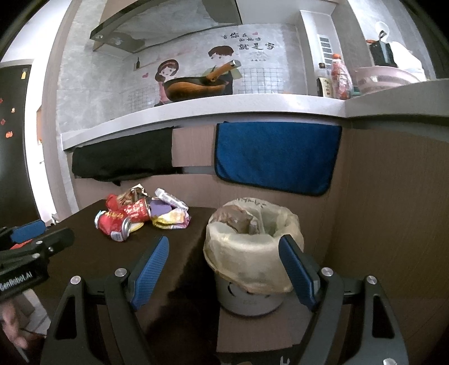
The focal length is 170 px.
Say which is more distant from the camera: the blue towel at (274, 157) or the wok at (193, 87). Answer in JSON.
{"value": "wok"}

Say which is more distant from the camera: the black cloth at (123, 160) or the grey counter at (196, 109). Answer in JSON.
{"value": "black cloth"}

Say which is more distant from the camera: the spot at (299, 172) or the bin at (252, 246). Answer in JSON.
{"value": "spot at (299, 172)"}

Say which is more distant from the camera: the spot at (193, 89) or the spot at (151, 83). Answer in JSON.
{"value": "spot at (151, 83)"}

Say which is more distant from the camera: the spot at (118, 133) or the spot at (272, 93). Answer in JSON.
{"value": "spot at (118, 133)"}

